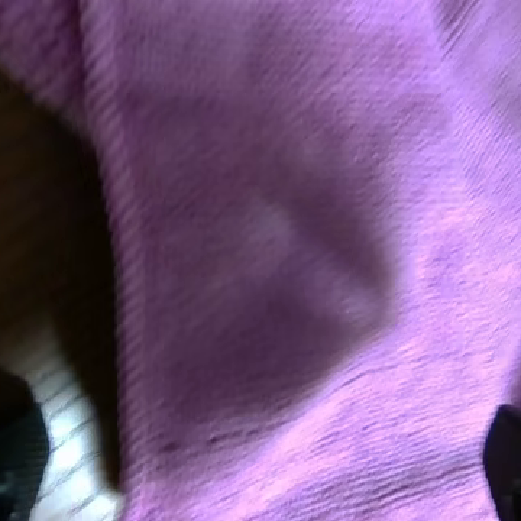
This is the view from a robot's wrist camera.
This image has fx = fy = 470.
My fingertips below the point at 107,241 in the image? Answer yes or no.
Yes
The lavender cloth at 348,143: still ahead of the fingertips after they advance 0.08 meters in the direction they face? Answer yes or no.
No
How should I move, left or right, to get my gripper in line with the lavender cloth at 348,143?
Right
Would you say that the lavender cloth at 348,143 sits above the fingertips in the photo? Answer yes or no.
Yes
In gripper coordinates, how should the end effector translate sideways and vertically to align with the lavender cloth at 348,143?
0.021 meters right, then 0.048 meters up
